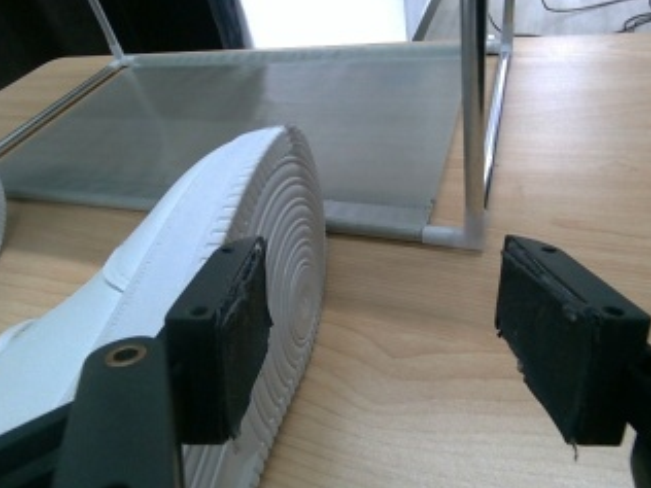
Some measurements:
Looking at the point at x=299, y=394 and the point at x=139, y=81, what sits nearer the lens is the point at x=299, y=394.
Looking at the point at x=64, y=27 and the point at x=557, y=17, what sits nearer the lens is the point at x=64, y=27.
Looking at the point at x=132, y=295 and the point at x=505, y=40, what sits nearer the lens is the point at x=132, y=295.
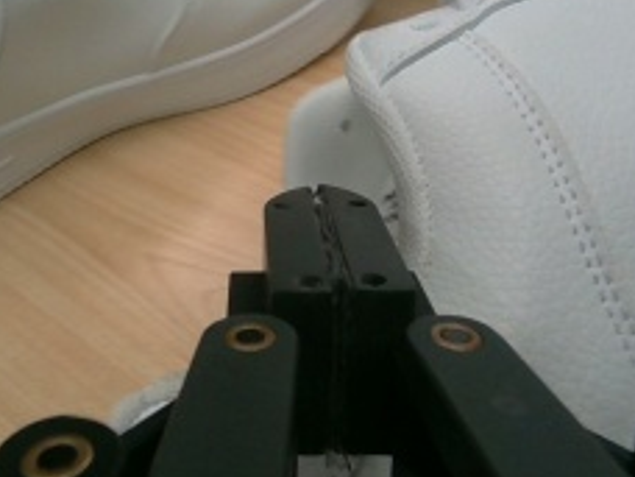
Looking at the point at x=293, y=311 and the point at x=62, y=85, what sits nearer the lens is the point at x=293, y=311.
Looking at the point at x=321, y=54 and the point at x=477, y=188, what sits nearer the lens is the point at x=477, y=188.
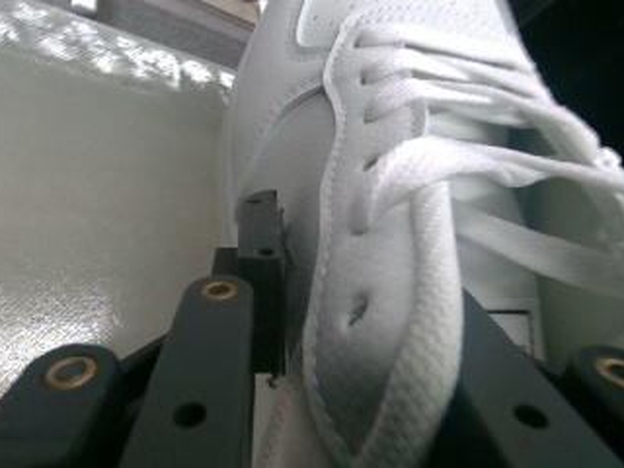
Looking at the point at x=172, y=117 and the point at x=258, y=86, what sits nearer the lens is the point at x=258, y=86.
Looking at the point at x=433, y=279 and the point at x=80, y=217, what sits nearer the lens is the point at x=433, y=279.
